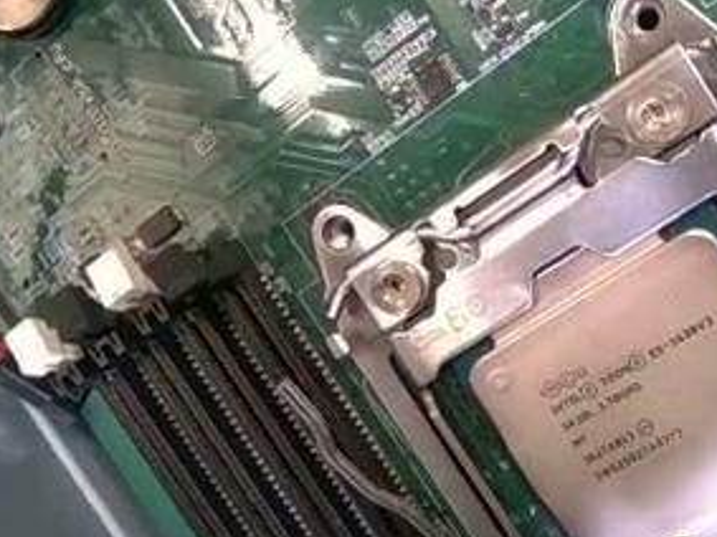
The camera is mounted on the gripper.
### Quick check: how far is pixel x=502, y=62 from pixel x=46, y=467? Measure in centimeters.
~10.4 cm.

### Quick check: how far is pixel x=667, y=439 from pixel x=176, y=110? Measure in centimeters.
~9.5 cm.

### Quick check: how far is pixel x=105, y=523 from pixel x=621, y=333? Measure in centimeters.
~9.9 cm.

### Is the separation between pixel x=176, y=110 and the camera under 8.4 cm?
No.

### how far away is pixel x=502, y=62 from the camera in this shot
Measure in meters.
~0.152 m.

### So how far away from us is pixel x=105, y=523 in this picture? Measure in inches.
~7.1 in.

